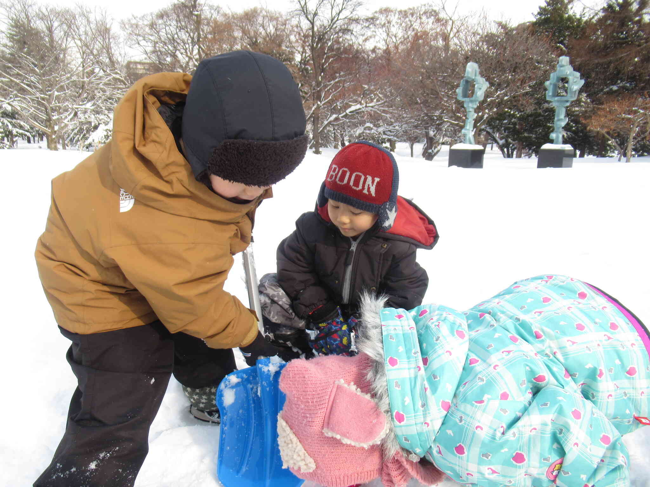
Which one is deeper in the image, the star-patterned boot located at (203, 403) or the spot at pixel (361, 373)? the star-patterned boot located at (203, 403)
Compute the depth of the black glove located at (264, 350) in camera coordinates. 112.5 cm
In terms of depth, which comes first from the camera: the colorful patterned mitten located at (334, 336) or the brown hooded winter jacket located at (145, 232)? the brown hooded winter jacket
